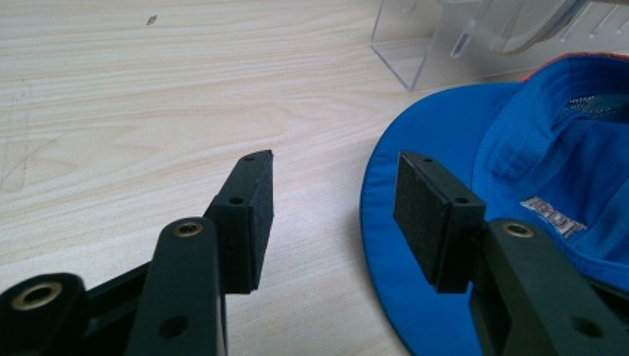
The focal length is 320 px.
- Measure the surface at 468,269 to the surface at 208,180, straight line. In cm, please. Leave out the unit.
= 14.0
- Give me the direct distance from the surface at 152,119 to the surface at 318,309. In cm, please. Leave out the unit.
= 15.1
- How far does the surface at 468,269 lie from the point of view of this shot in cm? Leave out the unit.
= 8.1
